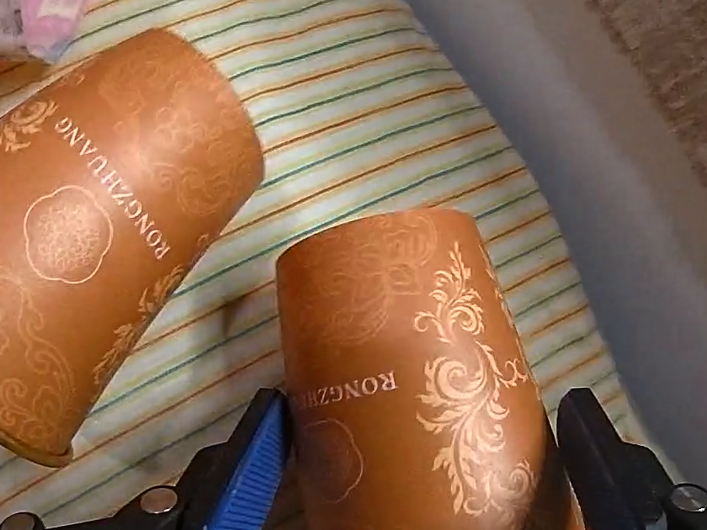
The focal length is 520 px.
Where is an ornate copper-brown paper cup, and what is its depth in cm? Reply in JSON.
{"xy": [442, 514], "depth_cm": 8.4}
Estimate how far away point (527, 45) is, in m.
0.17
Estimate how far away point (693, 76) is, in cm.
12.8
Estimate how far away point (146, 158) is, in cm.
8.3
